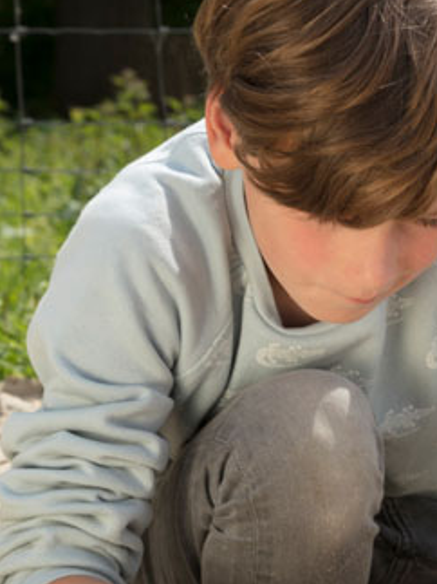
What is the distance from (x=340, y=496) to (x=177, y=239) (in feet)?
1.20

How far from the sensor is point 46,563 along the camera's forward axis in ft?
6.30

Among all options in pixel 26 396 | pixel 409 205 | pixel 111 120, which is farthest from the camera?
pixel 111 120

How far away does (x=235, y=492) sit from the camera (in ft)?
6.57

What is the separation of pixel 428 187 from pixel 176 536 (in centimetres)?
68

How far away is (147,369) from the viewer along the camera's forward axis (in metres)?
2.04

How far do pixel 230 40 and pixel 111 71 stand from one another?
9.83 metres

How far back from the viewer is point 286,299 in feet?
6.92

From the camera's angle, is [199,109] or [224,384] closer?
[224,384]

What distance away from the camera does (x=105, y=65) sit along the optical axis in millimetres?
11672

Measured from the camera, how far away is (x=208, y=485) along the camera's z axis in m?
2.05

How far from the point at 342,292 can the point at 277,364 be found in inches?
11.6

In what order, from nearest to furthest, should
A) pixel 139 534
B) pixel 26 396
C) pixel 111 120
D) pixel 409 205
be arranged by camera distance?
pixel 409 205 → pixel 139 534 → pixel 26 396 → pixel 111 120

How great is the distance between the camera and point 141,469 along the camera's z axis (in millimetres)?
2013

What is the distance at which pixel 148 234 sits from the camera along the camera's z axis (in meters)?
2.04

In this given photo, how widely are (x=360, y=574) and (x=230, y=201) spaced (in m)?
0.48

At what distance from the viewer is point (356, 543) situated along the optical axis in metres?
2.04

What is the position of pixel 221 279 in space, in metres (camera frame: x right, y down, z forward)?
(0.00, -0.02, 2.07)

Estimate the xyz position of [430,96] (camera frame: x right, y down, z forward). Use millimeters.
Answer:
(211, -194, 1708)

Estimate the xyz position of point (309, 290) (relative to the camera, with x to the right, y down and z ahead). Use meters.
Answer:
(0.10, 0.00, 1.90)

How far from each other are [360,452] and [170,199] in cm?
39

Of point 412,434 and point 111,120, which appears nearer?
point 412,434

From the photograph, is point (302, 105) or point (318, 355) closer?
point (302, 105)
